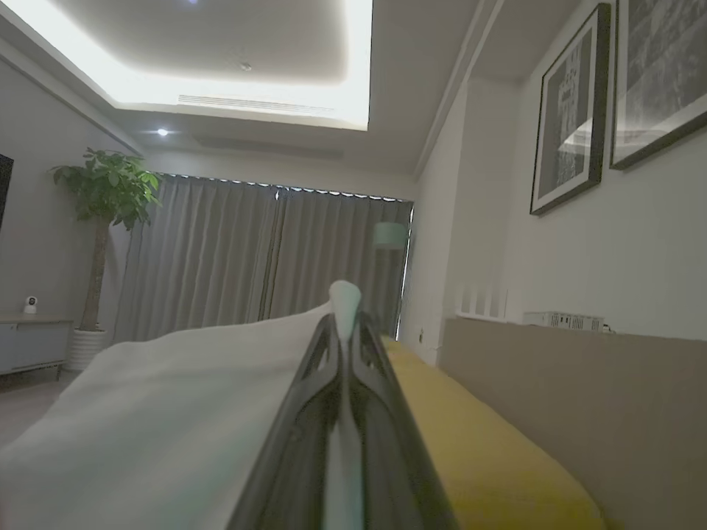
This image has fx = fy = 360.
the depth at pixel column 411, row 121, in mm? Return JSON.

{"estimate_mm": 3000}

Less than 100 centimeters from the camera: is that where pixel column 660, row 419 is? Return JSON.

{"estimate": true}

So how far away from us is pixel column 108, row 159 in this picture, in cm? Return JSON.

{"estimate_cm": 317.0}

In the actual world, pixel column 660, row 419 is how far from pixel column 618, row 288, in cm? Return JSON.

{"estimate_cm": 64.9}

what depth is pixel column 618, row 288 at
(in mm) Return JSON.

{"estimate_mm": 1012}

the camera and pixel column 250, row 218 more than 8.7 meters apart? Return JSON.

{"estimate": false}

